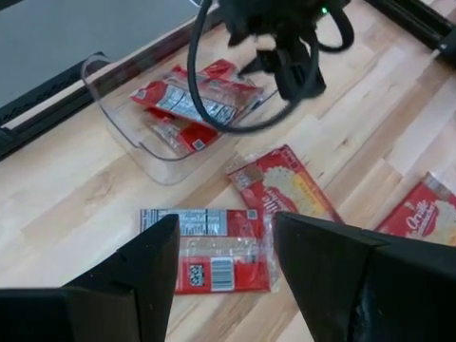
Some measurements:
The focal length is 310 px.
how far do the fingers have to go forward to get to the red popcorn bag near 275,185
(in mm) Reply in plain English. Only counting the approach direction, the red popcorn bag near 275,185 is forward of the fingertip plane by 306 millimetres.
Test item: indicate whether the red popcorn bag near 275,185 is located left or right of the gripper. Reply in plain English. The side of the gripper that the red popcorn bag near 275,185 is on is the right.
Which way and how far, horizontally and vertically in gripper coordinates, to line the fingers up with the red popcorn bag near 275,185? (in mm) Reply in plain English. The alignment correction needed for the red popcorn bag near 275,185 in the end effector's frame is 99 millimetres to the right and 108 millimetres down.
